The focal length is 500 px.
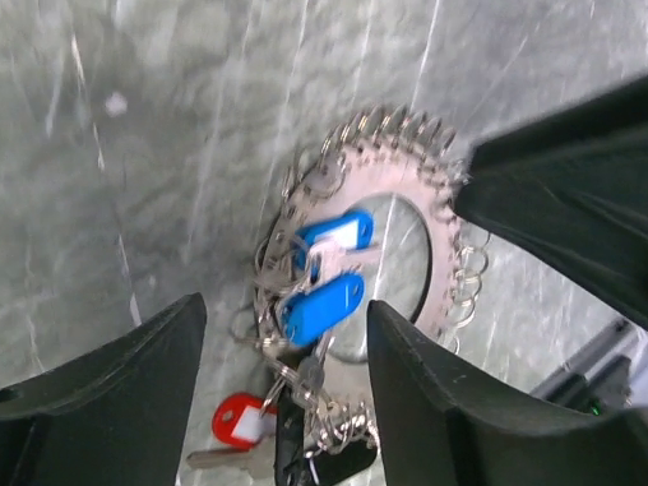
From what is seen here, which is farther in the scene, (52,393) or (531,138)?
(531,138)

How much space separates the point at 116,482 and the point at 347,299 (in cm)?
15.5

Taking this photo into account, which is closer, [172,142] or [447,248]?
[172,142]

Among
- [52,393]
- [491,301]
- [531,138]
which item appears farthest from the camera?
[491,301]

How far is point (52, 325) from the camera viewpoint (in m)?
0.157

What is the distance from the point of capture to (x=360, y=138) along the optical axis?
22.8 cm

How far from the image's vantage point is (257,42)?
0.607 ft

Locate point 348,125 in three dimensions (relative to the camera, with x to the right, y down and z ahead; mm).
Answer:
(11, -52, 222)

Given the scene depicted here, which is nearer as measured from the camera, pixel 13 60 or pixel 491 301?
pixel 13 60

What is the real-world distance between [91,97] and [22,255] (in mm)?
53

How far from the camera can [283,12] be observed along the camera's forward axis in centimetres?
19.0

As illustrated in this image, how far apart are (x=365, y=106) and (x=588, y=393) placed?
0.382m

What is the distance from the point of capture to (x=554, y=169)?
0.511 feet

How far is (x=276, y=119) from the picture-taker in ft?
0.646

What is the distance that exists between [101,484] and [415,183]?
0.695 feet

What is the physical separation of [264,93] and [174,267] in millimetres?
74

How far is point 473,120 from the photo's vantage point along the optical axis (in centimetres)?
28.1

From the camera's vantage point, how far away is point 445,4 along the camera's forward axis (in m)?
0.248

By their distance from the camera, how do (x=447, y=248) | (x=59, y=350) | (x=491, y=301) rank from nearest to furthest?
(x=59, y=350) < (x=447, y=248) < (x=491, y=301)

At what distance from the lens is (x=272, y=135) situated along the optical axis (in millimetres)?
198

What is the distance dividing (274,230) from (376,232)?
2.43 inches

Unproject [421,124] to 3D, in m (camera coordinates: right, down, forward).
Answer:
(0.049, -0.060, 0.254)

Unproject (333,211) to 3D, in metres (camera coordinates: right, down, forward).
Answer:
(0.004, -0.014, 0.226)
